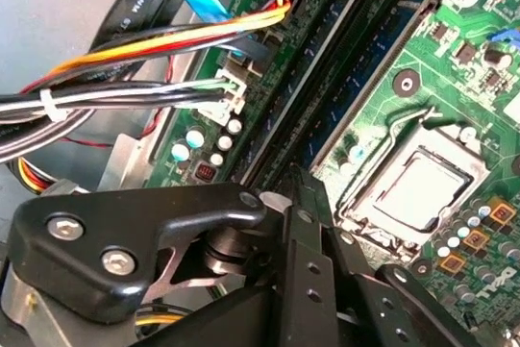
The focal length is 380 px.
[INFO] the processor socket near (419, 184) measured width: 2.6 in
